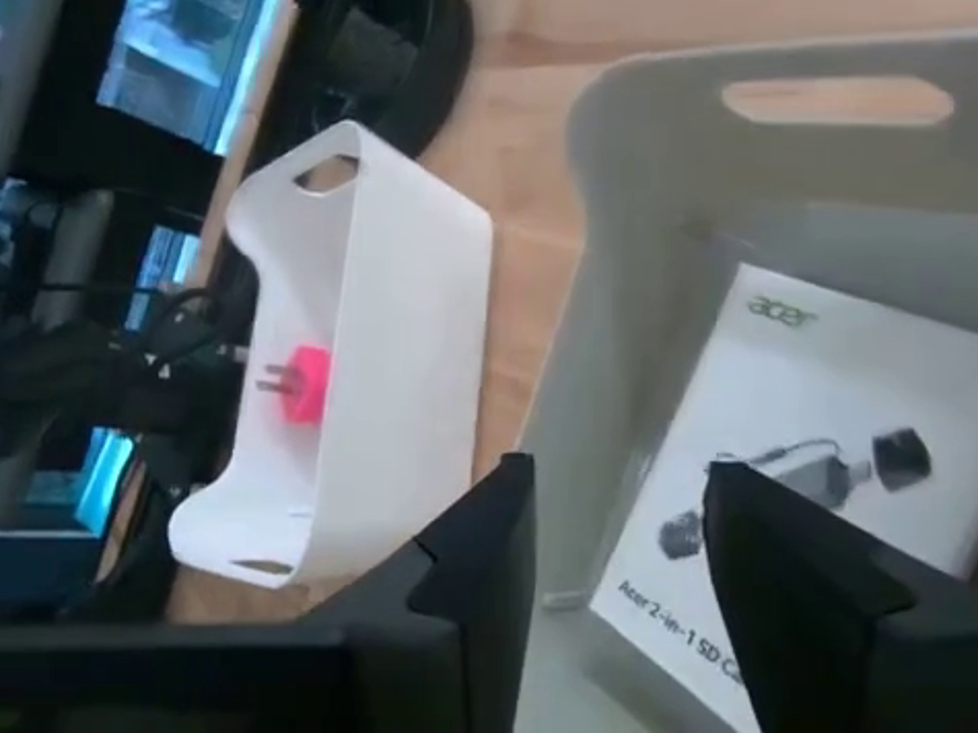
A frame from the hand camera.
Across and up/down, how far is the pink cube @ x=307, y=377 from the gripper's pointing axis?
left 14.5 centimeters, down 7.4 centimeters

